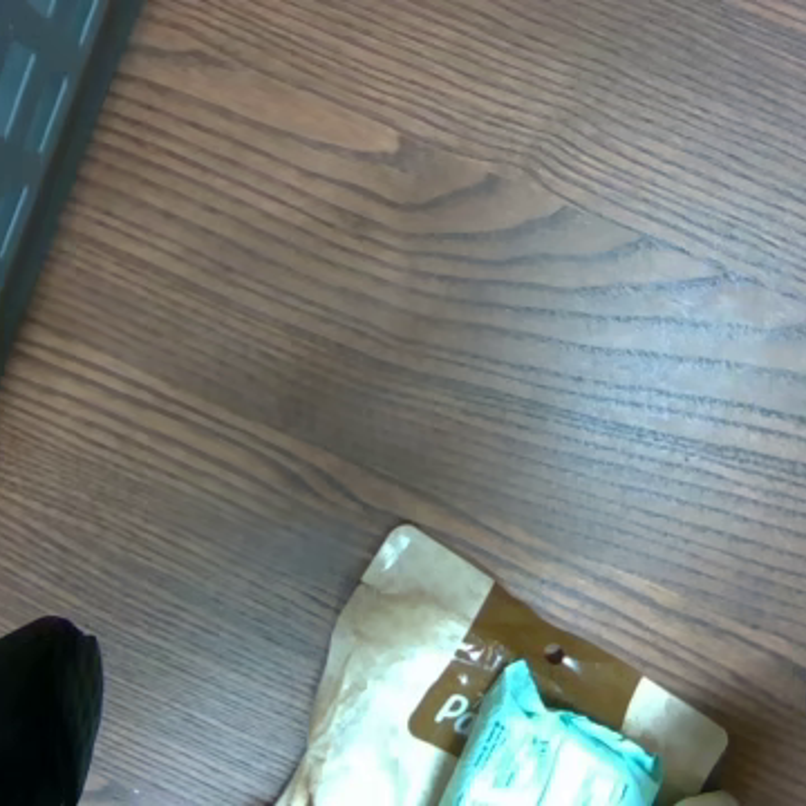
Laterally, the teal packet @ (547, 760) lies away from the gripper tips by 37mm right.
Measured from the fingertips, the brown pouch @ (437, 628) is 176mm away.
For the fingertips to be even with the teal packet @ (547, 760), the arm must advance 99mm.
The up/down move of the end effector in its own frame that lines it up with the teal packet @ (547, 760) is 146mm down.
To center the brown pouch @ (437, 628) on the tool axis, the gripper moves 1mm left and 117mm down.
